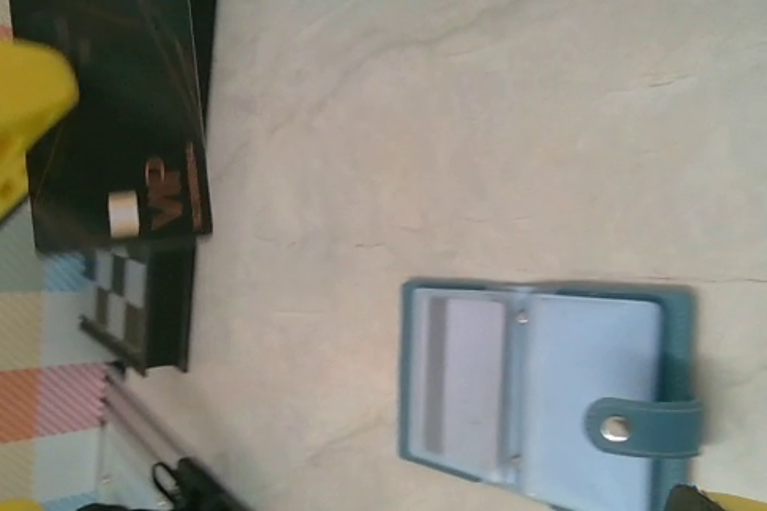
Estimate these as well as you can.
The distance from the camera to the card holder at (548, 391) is 28.7 cm.
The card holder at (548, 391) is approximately 10.2 cm in width.
